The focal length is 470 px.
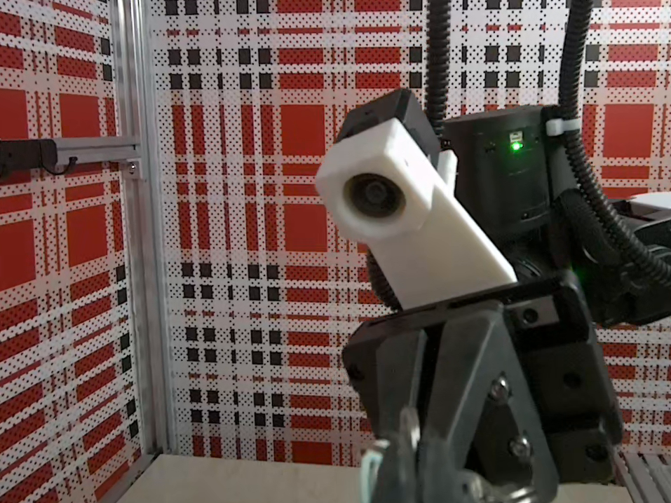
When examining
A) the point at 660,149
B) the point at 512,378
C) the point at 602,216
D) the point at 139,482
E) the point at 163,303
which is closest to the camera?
the point at 512,378

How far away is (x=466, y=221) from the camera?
0.170m

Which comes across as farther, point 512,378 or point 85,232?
point 85,232

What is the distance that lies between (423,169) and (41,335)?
2.156 feet

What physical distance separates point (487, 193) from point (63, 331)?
25.35 inches

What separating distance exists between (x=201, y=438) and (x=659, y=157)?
845mm

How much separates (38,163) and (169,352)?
0.374 m

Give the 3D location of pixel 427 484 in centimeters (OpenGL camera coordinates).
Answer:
(1.6, -3.6, -8.1)

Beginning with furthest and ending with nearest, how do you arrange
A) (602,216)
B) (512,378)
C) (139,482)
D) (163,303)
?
(163,303)
(139,482)
(602,216)
(512,378)

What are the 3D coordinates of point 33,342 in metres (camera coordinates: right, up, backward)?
(-0.359, -0.098, -0.662)

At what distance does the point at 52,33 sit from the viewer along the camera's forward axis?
24.62 inches

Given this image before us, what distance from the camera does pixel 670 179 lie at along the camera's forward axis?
600 mm

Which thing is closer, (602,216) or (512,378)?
(512,378)

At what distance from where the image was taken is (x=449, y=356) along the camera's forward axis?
158 mm

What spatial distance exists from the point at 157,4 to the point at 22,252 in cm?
37.1

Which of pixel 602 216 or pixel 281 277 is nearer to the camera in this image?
pixel 602 216

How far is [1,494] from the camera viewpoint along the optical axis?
654mm

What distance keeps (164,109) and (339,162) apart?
684mm

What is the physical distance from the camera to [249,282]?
2.618ft

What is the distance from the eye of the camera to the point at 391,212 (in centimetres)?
16.3

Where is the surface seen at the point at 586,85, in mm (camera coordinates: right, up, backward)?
(354, 219, -600)

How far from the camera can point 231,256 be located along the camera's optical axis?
2.606 ft

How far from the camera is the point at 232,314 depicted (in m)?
0.819
